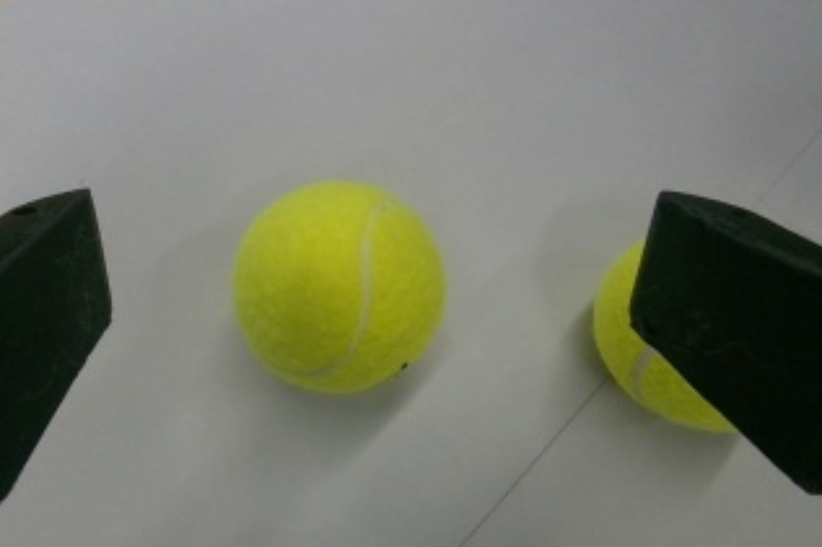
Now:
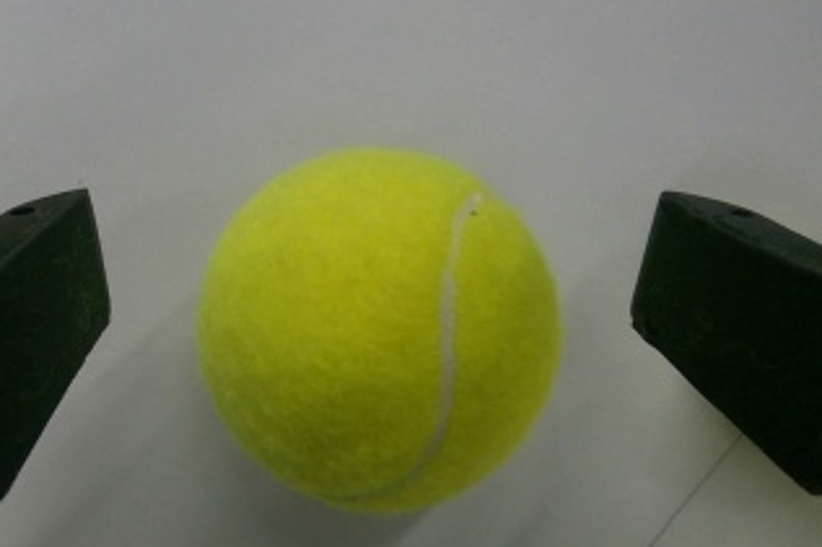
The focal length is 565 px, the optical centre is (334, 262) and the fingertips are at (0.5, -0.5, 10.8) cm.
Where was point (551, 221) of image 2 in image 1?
[466, 241]
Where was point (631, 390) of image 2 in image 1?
[525, 349]
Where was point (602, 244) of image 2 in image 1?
[503, 256]
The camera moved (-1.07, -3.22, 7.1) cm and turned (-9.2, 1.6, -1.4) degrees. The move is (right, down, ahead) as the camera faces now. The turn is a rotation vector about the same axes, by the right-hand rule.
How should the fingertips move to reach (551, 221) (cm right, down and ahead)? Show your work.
In image 1: (466, 241)
Lens distortion: small
With the camera's turn undone = (466, 241) rotated by (9.2, -1.6, 1.4) degrees = (453, 152)
Parallax in x = 453 − 551 = -98 px
Pixels from centre = 453 − 334 = 119 px
Depth = (focal length × move right − pixels from centre × move ahead) / parallax = (565 × (-1.07) − 119 × 7.1) / (-98) = (-604.55 − 844.9) / (-98) = -1449.45 / (-98) = 14.8 cm
Right of the camera = (x − centre x) × depth / focal length = (551 − 334) × 14.8 / 565 = 5.7 cm
Down from the camera = (y − centre y) × depth / focal length = (221 − 262) × 14.8 / 565 = -1.1 cm
From the fingertips = (right, down, depth) − fingertips = (5.7, -1.1, 14.8) − (0.5, -0.5, 10.8) = (5.2, -0.6, 4.0) cm
Would the fingertips close on that exact spot? no
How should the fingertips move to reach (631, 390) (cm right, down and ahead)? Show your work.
In image 1: (525, 349)
Lens distortion: small
With the camera's turn undone = (525, 349) rotated by (9.2, -1.6, 1.4) degrees = (504, 262)
Parallax in y = 262 − 390 = -128 px
Pixels from centre = 262 − 262 = 0 px
Depth = (focal length × move down − pixels from centre × move ahead) / parallax = (565 × (-3.22) − 0 × 7.1) / (-128) = (-1819.3 − 0) / (-128) = -1819.3 / (-128) = 14.2 cm
Right of the camera = (x − centre x) × depth / focal length = (631 − 334) × 14.2 / 565 = 7.5 cm
Down from the camera = (y − centre y) × depth / focal length = (390 − 262) × 14.2 / 565 = 3.2 cm
From the fingertips = (right, down, depth) − fingertips = (7.5, 3.2, 14.2) − (0.5, -0.5, 10.8) = (7.0, 3.7, 3.4) cm
Would the fingertips close on that exact spot? no
